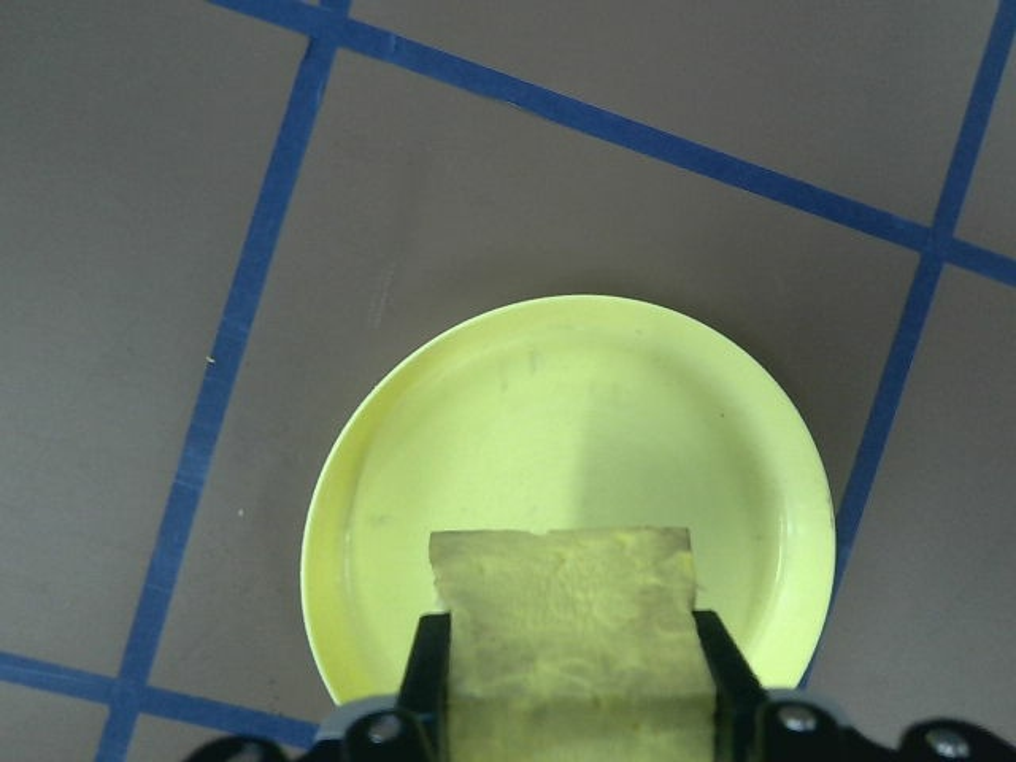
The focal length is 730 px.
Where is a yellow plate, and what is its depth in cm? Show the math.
Pixel: (559, 411)
Edges: (312, 502), (826, 485)
Size in the image = √((826 − 312)² + (502 − 485)²) = 514 px
Actual size ≈ 18.0 cm
Depth = focal length × actual size ÷ size in the image = 730 × 18.0 ÷ 514 = 25.6 cm
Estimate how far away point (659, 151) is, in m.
0.263
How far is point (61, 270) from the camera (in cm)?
24.0
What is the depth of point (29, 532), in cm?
24.5
